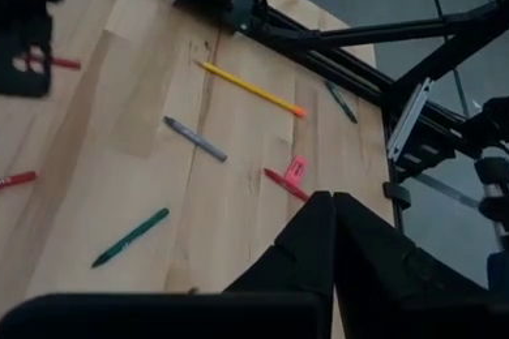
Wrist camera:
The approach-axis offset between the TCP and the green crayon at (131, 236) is 25 centimeters.
